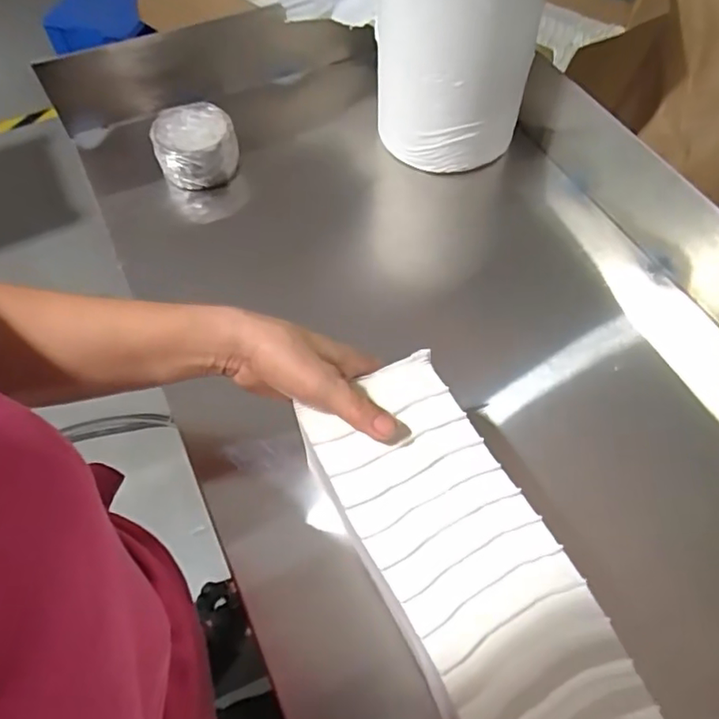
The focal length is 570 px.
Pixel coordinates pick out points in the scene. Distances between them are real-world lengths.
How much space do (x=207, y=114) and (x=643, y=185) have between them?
0.469 metres

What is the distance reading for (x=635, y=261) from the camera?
1.986 feet

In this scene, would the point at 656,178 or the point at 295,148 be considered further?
the point at 295,148

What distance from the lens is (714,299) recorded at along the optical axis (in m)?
0.543

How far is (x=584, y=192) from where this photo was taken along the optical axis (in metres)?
0.626

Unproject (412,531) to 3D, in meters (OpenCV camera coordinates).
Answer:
(0.033, 0.106, 0.364)

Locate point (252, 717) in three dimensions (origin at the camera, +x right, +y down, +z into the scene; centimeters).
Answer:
(-19.3, 65.3, 112.3)

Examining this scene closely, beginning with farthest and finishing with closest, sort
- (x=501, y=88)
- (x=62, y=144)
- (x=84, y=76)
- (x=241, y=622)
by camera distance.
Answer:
(x=62, y=144)
(x=241, y=622)
(x=84, y=76)
(x=501, y=88)

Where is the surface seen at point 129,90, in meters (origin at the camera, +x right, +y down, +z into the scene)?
(-0.294, -0.345, 0.723)

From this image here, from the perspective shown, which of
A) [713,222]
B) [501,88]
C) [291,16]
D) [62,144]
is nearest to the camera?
[713,222]

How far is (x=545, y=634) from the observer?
1.099 ft

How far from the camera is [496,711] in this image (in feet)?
1.051

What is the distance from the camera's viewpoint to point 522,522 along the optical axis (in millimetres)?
364

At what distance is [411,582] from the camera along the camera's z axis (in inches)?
13.78

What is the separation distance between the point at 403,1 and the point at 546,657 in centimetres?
54.9

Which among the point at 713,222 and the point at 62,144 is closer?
the point at 713,222

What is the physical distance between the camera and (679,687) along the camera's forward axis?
42.6cm

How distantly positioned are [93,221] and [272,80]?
4.200 ft

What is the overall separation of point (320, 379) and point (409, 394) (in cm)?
7.2

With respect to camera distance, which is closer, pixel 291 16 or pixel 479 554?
pixel 479 554

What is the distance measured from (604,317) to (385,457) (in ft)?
1.256

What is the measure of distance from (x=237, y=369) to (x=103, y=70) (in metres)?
0.527

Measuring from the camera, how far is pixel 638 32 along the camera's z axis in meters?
1.187
